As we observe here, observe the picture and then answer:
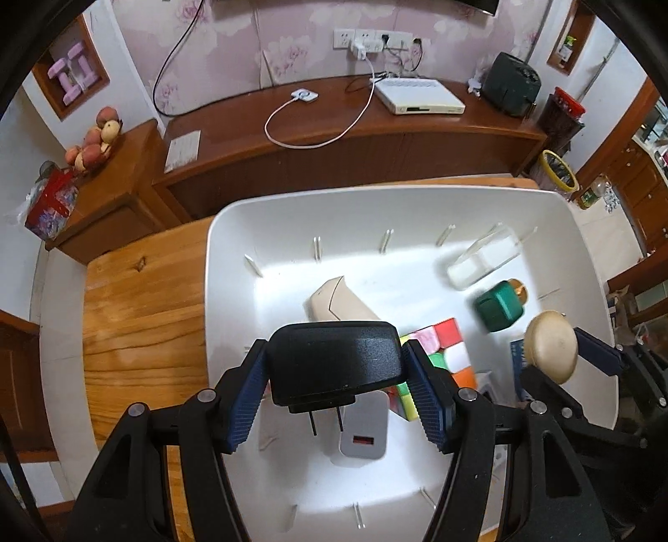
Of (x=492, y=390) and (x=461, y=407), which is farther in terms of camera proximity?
(x=492, y=390)

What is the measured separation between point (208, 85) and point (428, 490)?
1212 mm

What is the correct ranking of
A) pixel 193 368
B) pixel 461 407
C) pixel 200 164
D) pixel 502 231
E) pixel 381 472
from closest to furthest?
pixel 461 407 → pixel 381 472 → pixel 193 368 → pixel 502 231 → pixel 200 164

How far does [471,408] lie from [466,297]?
177 mm

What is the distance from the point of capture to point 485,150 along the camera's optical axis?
910 mm

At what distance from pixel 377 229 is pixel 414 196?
0.042 metres

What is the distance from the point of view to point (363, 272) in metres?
0.224

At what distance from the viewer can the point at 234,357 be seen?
143 millimetres

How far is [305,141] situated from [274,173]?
6.83 inches

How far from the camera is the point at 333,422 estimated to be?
0.588 feet

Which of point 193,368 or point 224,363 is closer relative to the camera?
point 224,363

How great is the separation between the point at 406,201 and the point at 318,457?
206 mm

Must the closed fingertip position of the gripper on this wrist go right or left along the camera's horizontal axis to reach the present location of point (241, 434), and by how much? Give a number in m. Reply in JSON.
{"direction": "left", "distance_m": 0.029}

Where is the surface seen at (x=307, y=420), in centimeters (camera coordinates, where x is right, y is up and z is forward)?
(-2.2, -11.1, 17.9)

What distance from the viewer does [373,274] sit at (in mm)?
223

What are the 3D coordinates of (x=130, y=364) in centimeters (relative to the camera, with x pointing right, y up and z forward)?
(-20.5, -8.6, 18.6)

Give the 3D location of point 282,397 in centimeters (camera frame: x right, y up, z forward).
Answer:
(-2.0, -4.5, 9.0)

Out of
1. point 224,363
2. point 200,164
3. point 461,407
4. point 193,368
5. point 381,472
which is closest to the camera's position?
point 461,407

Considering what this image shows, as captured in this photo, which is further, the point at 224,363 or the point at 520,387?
the point at 520,387

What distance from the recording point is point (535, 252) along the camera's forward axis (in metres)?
0.216

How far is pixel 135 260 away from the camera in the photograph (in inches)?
8.79

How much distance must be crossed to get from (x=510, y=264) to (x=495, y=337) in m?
0.085

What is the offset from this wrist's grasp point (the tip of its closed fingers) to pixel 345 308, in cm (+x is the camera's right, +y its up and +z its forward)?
(0.8, 1.3, 5.6)

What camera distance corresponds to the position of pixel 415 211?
0.592 ft

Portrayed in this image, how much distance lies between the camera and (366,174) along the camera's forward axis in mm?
946

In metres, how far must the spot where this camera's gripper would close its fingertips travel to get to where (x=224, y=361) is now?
0.062

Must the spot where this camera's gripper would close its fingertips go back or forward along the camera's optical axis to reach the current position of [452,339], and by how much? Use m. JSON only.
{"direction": "forward", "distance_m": 0.022}
